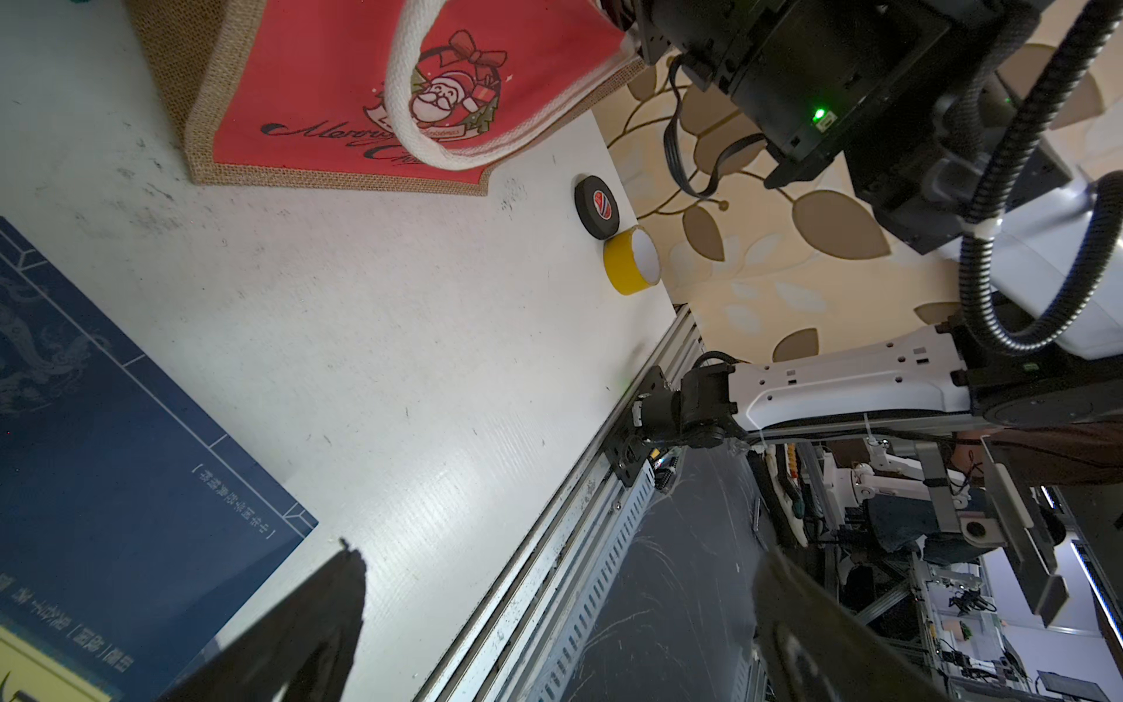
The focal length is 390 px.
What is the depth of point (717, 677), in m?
0.575
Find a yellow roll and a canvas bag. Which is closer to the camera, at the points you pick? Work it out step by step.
Yellow roll: pixel (629, 250), depth ≈ 56.3 cm
Canvas bag: pixel (267, 71), depth ≈ 20.3 cm
Depths: 20.3 < 56.3
Answer: canvas bag
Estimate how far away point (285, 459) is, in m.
0.257
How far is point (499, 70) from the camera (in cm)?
26.8
